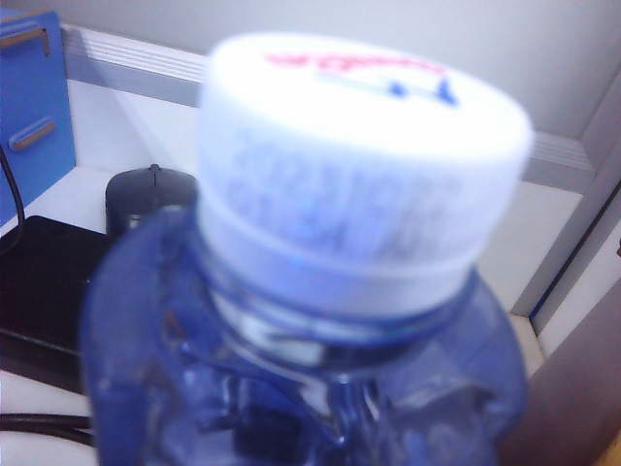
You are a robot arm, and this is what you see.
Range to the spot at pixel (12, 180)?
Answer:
The camera is separated from the spot at pixel (12, 180) by 22.9 cm.
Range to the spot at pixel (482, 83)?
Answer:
The camera is separated from the spot at pixel (482, 83) by 30.6 cm.
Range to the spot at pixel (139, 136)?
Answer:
The camera is separated from the spot at pixel (139, 136) by 34.5 cm.
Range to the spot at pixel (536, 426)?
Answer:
The camera is separated from the spot at pixel (536, 426) by 23.3 cm.
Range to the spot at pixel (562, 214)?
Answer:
The camera is separated from the spot at pixel (562, 214) by 33.3 cm.
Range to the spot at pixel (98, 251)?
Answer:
The camera is separated from the spot at pixel (98, 251) by 24.0 cm.
